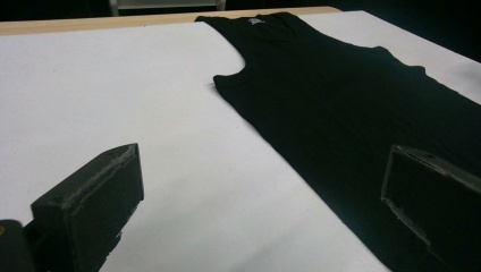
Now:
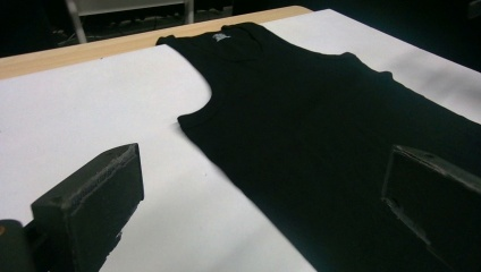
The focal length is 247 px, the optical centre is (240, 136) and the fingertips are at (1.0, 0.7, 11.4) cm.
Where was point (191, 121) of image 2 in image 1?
[226, 82]
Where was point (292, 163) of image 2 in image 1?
[320, 128]
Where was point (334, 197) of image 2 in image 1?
[361, 162]
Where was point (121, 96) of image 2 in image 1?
[162, 57]
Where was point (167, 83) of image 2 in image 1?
[204, 51]
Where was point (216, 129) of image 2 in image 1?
[248, 92]
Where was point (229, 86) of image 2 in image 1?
[262, 60]
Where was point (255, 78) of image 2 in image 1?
[288, 57]
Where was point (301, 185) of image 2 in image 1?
[328, 147]
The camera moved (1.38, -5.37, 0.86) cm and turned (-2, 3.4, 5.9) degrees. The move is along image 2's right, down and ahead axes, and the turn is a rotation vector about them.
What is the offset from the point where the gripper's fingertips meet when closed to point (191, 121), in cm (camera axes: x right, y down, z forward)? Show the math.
Match in image 1: (226, 82)
Lens distortion: small
With the camera's turn undone = (226, 82) rotated by (2, -3.4, -5.9) degrees = (205, 75)
Parallax in y = 75 − 121 = -46 px
Pixels from centre = 75 − 136 = -61 px
Depth = (focal length × move down − pixels from centre × move ahead) ÷ parallax = (247 × (-5.37) − (-61) × 0.86) ÷ (-46) = (-1326.39 − (-52.46)) ÷ (-46) = -1273.93 ÷ (-46) = 27.7 cm
Right of the camera = (x − centre x) × depth ÷ focal length = (191 − 240) × 27.7 ÷ 247 = -5.5 cm
Down from the camera = (y − centre y) × depth ÷ focal length = (121 − 136) × 27.7 ÷ 247 = -1.7 cm
From the fingertips = (right, down, depth) − fingertips = (-5.5, -1.7, 27.7) − (1.0, 0.7, 11.4) = (-6.5, -2.4, 16.3) cm
Is that point where the fingertips would close? no
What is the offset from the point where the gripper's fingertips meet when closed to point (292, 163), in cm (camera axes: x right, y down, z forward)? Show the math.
Match in image 1: (320, 128)
Lens distortion: small
With the camera's turn undone = (320, 128) rotated by (2, -3.4, -5.9) degrees = (303, 112)
Parallax in y = 112 − 163 = -51 px
Pixels from centre = 112 − 136 = -24 px
Depth = (focal length × move down − pixels from centre × move ahead) ÷ parallax = (247 × (-5.37) − (-24) × 0.86) ÷ (-51) = (-1326.39 − (-20.64)) ÷ (-51) = -1305.75 ÷ (-51) = 25.6 cm
Right of the camera = (x − centre x) × depth ÷ focal length = (292 − 240) × 25.6 ÷ 247 = 5.4 cm
Down from the camera = (y − centre y) × depth ÷ focal length = (163 − 136) × 25.6 ÷ 247 = 2.8 cm
From the fingertips = (right, down, depth) − fingertips = (5.4, 2.8, 25.6) − (1.0, 0.7, 11.4) = (4.4, 2.1, 14.2) cm
Is that point where the fingertips would close? no
